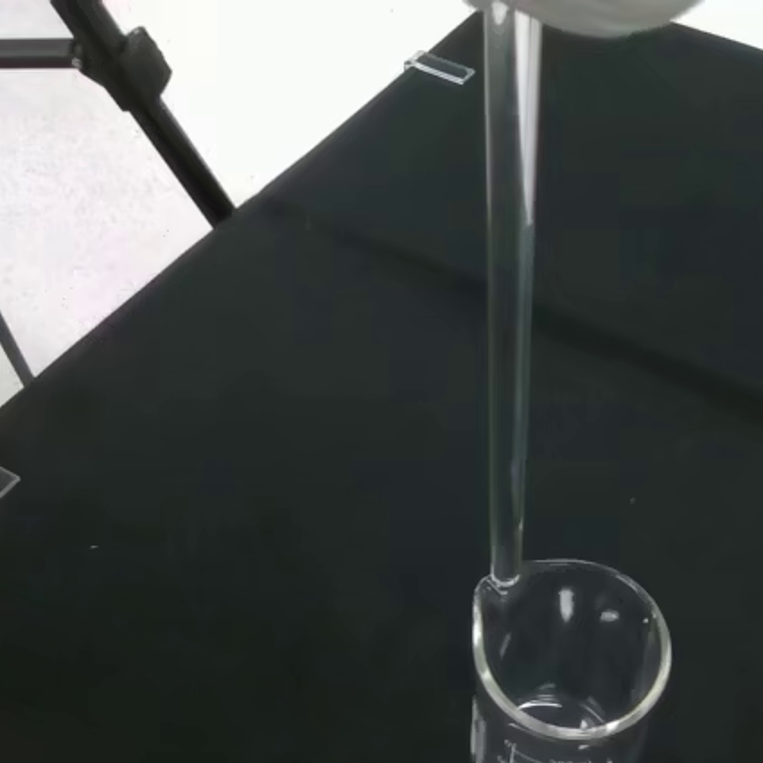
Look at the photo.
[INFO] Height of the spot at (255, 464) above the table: 0.0 cm.
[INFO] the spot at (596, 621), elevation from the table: 7.4 cm.
